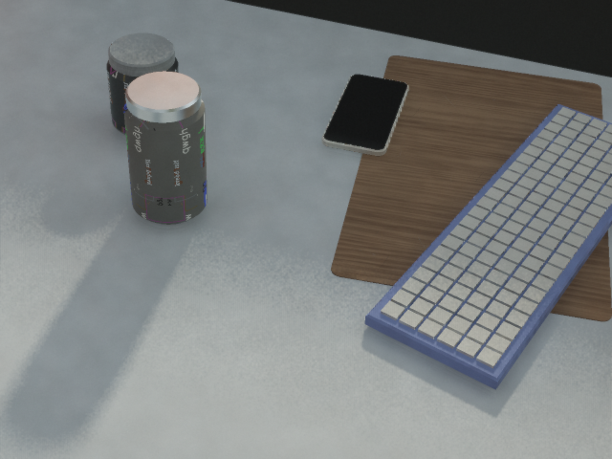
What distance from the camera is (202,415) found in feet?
2.65

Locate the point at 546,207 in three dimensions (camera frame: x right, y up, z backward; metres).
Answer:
(0.244, 0.023, -1.009)

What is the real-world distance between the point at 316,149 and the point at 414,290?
25.5 centimetres

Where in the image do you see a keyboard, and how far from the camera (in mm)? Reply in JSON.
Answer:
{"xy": [507, 251], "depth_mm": 953}

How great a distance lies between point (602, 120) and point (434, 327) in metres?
0.41

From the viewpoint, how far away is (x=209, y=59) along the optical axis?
1.24 metres

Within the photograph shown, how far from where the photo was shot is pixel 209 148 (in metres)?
1.09

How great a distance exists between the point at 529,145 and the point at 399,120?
0.15 meters

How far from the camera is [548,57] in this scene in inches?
62.46

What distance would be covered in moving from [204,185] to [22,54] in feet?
1.27

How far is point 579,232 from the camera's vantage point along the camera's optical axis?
980mm

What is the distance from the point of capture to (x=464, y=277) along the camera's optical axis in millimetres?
922

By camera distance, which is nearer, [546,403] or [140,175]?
[546,403]

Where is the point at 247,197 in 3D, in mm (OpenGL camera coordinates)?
(-61, 33, -1029)

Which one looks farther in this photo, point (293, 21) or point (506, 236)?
point (293, 21)

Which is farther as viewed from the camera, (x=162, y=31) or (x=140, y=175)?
(x=162, y=31)

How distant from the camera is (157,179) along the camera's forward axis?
3.106 feet

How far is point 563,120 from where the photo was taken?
113.3 cm
